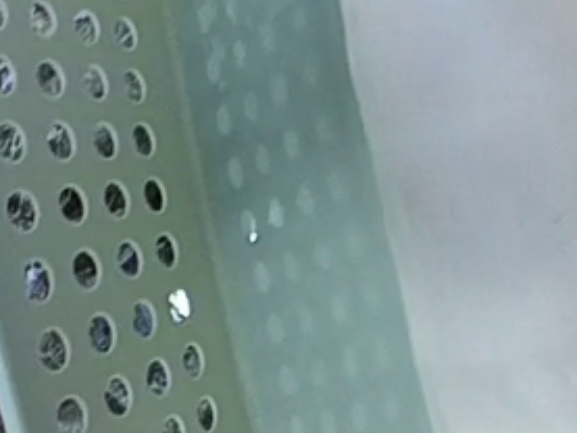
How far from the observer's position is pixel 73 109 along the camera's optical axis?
0.532ft

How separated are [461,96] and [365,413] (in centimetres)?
10.4

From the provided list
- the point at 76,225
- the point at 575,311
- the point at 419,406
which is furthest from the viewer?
the point at 419,406

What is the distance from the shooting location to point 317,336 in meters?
0.19

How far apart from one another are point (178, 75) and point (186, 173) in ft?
0.10

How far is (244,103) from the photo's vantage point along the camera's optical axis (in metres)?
0.20

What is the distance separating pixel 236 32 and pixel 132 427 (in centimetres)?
10.8

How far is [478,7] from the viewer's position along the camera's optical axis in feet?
0.36

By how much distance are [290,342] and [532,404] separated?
9.3 centimetres

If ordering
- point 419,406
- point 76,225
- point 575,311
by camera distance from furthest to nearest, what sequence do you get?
1. point 419,406
2. point 76,225
3. point 575,311

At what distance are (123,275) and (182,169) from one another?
0.04 meters

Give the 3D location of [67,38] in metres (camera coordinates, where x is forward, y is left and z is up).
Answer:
(0.165, 0.054, 0.043)

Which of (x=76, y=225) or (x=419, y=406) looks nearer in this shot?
(x=76, y=225)

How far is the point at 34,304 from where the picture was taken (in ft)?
0.46

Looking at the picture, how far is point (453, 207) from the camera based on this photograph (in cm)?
11.6

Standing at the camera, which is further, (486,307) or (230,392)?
(230,392)

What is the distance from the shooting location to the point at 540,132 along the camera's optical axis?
107 mm

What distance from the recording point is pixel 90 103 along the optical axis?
0.17 meters

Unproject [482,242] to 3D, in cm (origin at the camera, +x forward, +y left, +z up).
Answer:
(11.3, -3.1, -0.4)

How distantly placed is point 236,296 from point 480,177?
0.336 feet

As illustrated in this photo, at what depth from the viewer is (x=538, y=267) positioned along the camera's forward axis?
0.11m

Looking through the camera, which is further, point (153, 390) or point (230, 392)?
point (230, 392)

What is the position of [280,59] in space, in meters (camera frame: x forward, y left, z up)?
(0.189, 0.002, 0.042)
